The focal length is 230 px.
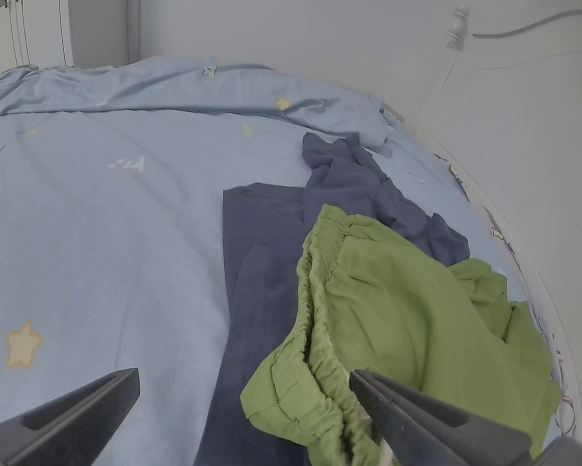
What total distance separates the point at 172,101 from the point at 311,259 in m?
0.448

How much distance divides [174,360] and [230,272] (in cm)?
8.0

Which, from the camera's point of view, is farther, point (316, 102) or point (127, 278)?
point (316, 102)

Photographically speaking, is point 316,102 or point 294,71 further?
point 294,71

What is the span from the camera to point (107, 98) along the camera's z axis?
356 mm

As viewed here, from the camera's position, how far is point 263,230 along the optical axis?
0.713 feet

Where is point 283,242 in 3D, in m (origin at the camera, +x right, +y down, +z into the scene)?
(-0.006, 0.008, 0.212)

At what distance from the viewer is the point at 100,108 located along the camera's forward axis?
0.349 meters

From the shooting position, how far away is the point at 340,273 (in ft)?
0.547

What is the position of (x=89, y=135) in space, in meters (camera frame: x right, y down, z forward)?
(-0.318, -0.176, 0.277)

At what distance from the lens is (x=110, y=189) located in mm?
205

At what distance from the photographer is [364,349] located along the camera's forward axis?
13.9 centimetres

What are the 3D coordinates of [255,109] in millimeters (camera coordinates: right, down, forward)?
(-66, -263, 464)

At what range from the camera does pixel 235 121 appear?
42.1 centimetres

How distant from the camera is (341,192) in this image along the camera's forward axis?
279 mm

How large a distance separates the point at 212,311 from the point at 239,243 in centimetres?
6.8

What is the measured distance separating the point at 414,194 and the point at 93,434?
1.601 ft

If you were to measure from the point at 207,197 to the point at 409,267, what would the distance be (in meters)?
0.202

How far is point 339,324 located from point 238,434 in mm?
93

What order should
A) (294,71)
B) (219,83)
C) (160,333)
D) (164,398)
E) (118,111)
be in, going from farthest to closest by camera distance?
(294,71), (219,83), (118,111), (160,333), (164,398)

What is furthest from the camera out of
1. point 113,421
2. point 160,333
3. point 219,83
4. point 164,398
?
point 219,83

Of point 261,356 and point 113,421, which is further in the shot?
point 261,356

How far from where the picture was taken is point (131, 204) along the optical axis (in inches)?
7.90
